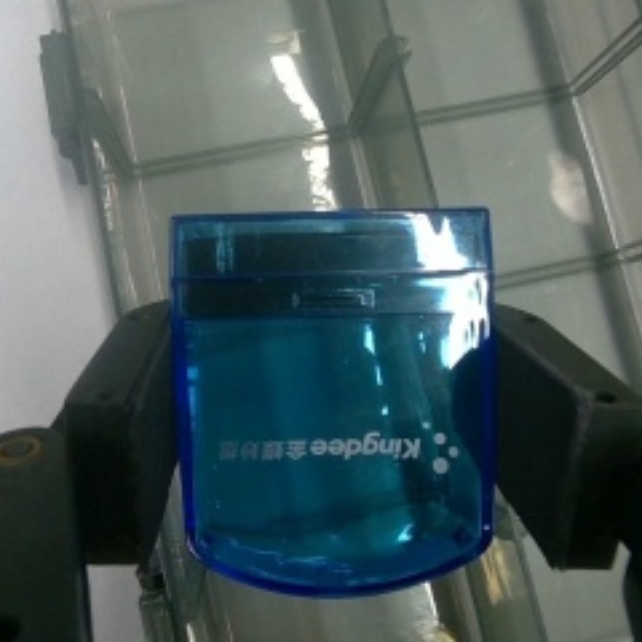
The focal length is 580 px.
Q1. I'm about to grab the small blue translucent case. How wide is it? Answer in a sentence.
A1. The width across the small blue translucent case works out to 4.4 centimetres.

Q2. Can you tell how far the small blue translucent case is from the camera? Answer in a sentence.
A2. The small blue translucent case is at a depth of 8.0 centimetres.

